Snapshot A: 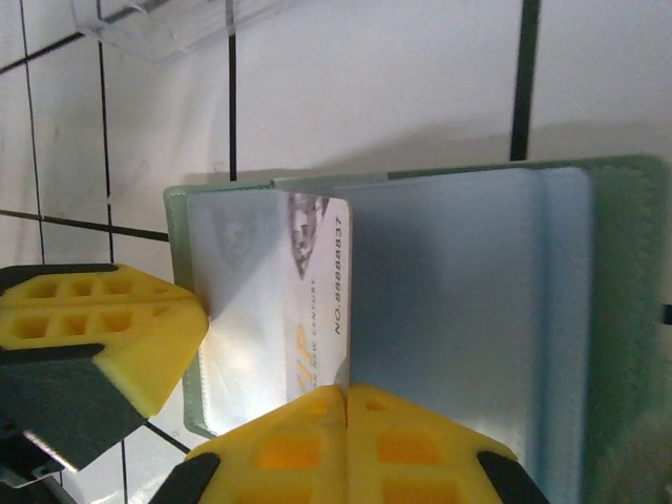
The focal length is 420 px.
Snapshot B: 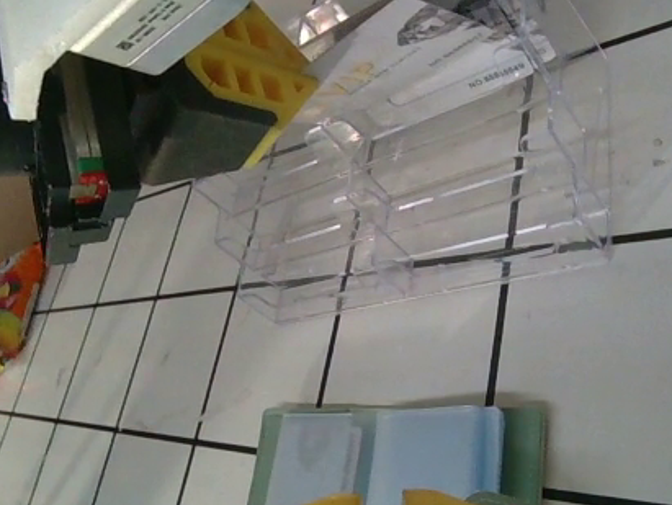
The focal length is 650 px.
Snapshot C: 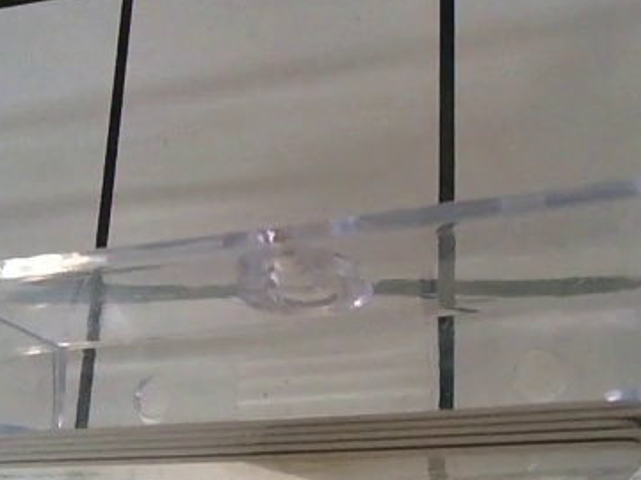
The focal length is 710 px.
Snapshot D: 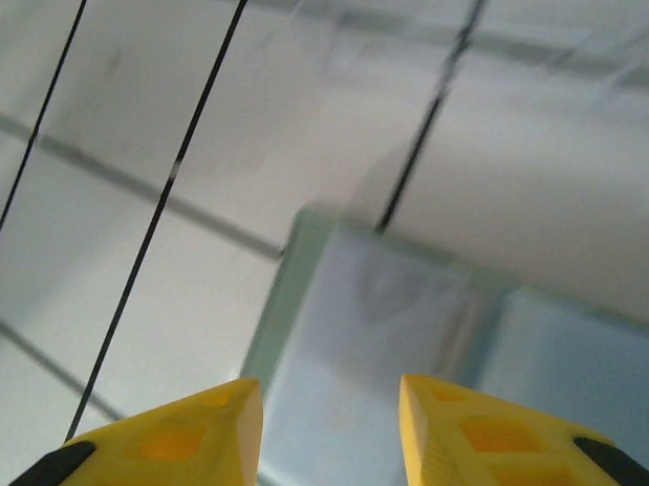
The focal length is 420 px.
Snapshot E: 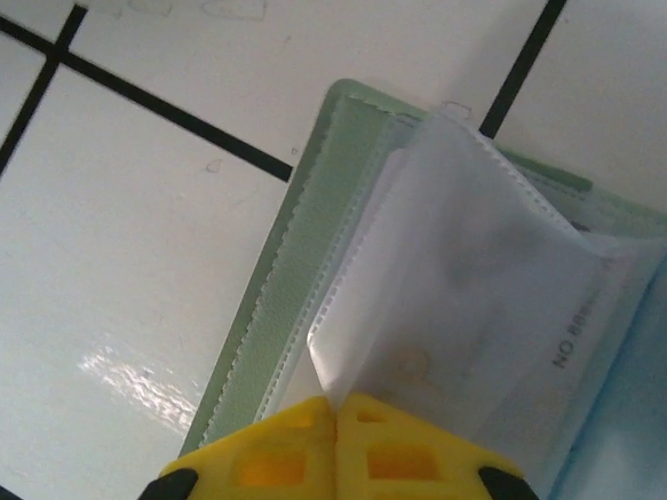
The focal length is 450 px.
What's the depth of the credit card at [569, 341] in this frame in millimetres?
94 mm
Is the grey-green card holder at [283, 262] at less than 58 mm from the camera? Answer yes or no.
no
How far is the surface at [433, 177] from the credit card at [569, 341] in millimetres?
44 mm
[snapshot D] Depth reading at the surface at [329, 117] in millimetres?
164 mm
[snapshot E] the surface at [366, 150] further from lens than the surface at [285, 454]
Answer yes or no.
yes
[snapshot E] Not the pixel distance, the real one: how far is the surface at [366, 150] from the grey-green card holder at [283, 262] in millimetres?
31 mm
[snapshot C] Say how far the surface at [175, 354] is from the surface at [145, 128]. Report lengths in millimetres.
69 mm
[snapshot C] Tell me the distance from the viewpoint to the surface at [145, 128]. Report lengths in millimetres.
211 mm
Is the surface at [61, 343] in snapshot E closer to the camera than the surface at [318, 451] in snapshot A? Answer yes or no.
no
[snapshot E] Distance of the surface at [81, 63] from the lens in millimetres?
107 mm
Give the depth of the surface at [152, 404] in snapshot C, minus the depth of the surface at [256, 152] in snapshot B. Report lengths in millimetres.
-45 mm
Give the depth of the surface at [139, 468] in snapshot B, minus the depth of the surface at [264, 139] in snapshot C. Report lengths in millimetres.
218 mm
